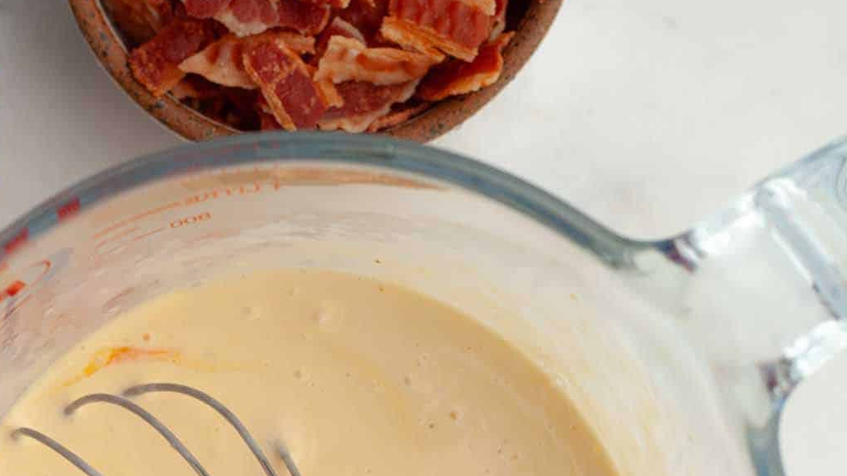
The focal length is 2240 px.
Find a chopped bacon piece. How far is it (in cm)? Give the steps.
Pixel: (232, 58)
Opposite edges: (183, 71), (308, 40)
Apparent size = sqrt((308 - 183)^2 + (71 - 40)^2) = 129 px
True size: about 2.4 cm
Depth = focal length * true size / apparent size = 2240 * 2.4 / 129 = 41.7 cm
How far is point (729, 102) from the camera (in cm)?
45.4
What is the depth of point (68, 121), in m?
0.441
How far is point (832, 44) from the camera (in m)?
0.457
